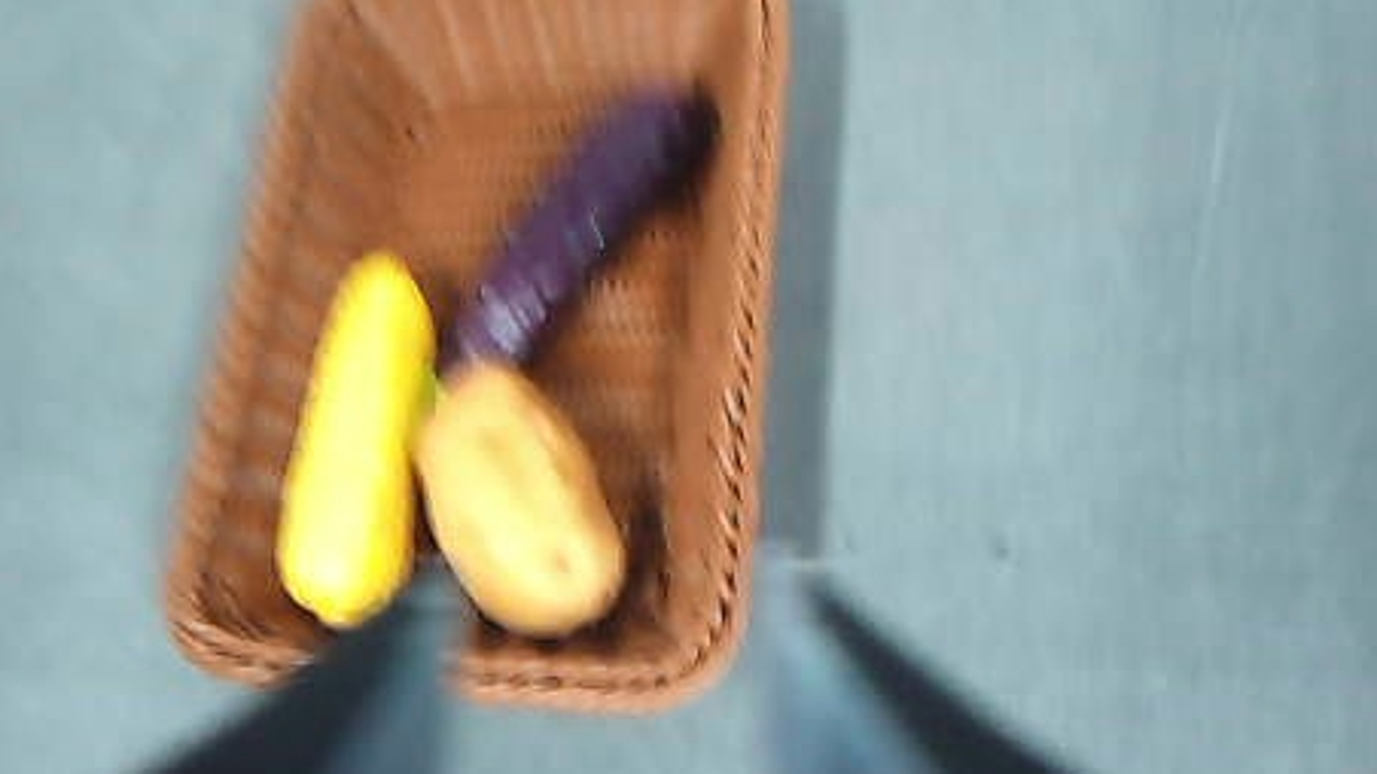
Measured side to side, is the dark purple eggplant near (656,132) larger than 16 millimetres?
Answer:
yes
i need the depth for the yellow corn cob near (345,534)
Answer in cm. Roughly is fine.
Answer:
Relative to the camera, the yellow corn cob near (345,534) sits at a depth of 46 centimetres.
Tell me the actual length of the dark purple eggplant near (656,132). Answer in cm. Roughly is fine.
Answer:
From one end to the other, the dark purple eggplant near (656,132) is roughly 14 centimetres.
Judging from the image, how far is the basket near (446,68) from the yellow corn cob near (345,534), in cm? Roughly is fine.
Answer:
The Euclidean distance from the basket near (446,68) to the yellow corn cob near (345,534) measures 21 centimetres.
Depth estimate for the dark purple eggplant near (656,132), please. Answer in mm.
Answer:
The dark purple eggplant near (656,132) sits 514 millimetres from the camera.
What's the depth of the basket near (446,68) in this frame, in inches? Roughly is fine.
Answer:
Looking through the camera, the basket near (446,68) is about 23 inches away.
